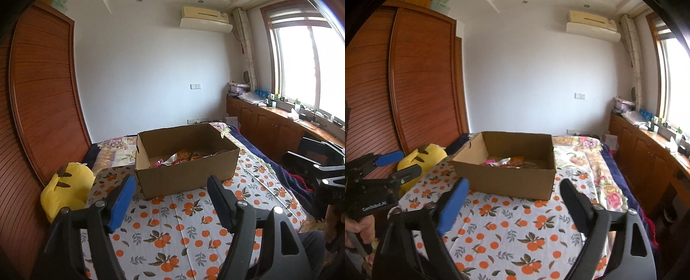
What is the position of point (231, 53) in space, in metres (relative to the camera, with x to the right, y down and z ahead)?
(1.055, -1.583, 1.774)

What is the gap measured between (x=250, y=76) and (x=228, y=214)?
229.7 centimetres

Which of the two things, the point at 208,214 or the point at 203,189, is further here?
the point at 203,189

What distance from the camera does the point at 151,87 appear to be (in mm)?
1888

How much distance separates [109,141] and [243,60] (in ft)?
8.399

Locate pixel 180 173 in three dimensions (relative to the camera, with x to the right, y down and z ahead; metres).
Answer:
(0.022, 0.080, 0.343)

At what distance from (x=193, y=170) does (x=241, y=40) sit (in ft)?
7.676

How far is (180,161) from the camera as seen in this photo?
0.496 meters

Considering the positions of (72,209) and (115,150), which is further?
(115,150)

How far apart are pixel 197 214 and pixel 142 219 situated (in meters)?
0.149

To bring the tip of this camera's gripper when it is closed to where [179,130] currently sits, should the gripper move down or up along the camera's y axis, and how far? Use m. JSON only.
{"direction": "up", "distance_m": 0.088}

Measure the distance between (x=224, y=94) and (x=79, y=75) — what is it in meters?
2.491

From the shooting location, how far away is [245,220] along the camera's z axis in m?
0.061

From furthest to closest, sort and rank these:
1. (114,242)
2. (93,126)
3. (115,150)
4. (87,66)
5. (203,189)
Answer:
(93,126)
(87,66)
(115,150)
(203,189)
(114,242)

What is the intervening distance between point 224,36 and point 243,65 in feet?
2.108

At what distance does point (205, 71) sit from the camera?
6.209 feet

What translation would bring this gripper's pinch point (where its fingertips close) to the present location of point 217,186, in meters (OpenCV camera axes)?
(0.038, 0.002, -0.029)

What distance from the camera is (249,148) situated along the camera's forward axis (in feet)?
3.308

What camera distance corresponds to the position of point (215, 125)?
1445 millimetres

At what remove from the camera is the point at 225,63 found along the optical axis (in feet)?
6.097

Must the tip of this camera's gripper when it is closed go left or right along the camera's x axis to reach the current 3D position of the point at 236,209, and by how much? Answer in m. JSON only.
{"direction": "right", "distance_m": 0.045}

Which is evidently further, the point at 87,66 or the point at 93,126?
the point at 93,126

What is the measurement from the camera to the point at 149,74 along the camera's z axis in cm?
178.6

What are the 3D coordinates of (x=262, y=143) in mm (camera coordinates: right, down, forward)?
(1206, 0, 1476)

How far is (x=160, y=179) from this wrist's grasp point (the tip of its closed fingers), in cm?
21.9

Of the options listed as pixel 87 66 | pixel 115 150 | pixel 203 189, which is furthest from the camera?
pixel 87 66

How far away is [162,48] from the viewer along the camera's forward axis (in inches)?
64.32
